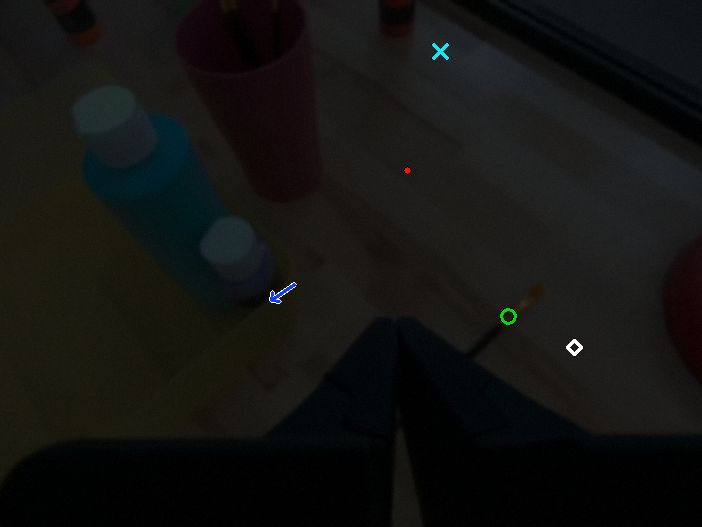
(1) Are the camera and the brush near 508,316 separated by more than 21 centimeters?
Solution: Yes.
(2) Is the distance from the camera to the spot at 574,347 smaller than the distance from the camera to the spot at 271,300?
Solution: No.
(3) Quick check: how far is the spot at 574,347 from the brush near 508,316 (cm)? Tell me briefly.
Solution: Estimated: 4.3 centimeters.
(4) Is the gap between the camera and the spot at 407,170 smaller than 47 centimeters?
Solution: Yes.
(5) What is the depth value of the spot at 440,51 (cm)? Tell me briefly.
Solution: The spot at 440,51 sits about 42.4 centimeters away.
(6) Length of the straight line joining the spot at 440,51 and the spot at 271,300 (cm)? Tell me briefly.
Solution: Close to 29.7 centimeters.
